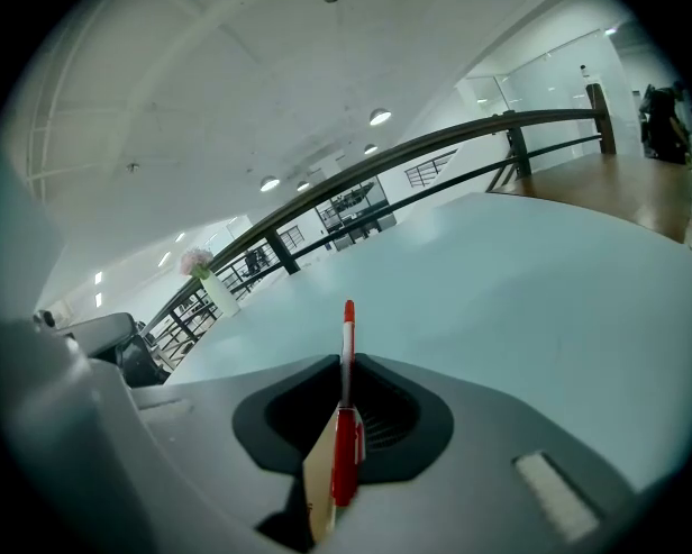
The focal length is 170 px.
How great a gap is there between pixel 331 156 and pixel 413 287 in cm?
669.0

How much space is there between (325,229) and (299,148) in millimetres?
3641

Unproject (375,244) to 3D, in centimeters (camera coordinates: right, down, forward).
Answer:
(9.0, -9.9, 50.7)

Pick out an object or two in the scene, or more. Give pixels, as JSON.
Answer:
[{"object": "red pen", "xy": [347, 374]}]

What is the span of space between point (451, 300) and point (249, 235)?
2.937ft

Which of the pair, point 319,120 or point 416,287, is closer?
point 416,287

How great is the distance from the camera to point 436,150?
1.928 ft

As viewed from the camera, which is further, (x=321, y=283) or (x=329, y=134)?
(x=329, y=134)

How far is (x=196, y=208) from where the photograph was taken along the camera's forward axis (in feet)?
9.833

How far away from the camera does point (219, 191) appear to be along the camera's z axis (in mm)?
3516

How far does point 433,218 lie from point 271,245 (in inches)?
29.41

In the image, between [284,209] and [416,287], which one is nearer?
[416,287]

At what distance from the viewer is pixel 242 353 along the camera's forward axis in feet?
1.056

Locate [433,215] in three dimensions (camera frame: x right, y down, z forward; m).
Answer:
(0.282, -0.200, 0.497)

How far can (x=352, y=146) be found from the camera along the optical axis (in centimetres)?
521.8

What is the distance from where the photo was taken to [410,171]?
581.1 cm

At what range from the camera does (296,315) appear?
36.1cm

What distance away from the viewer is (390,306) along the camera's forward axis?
0.779 ft
